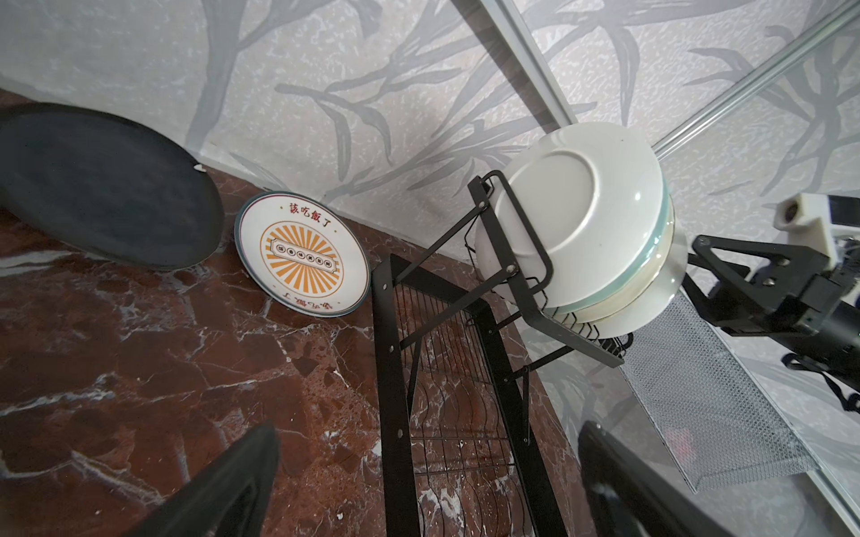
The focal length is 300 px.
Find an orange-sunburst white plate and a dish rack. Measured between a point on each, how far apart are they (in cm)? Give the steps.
Orange-sunburst white plate: at (303, 256), depth: about 43.9 cm
Dish rack: at (464, 470), depth: about 44.5 cm
Gap in the image plane: about 37.8 cm
Depth gap = 44.5 - 43.9 = 0.6 cm
Total distance = sqrt(gap in the image plane^2 + depth gap^2) = sqrt(37.8^2 + 0.6^2) = 37.8 cm
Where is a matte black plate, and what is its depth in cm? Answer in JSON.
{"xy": [96, 180], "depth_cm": 29.8}
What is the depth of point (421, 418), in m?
0.443
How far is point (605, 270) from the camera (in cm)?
26.0
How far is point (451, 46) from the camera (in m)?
0.433
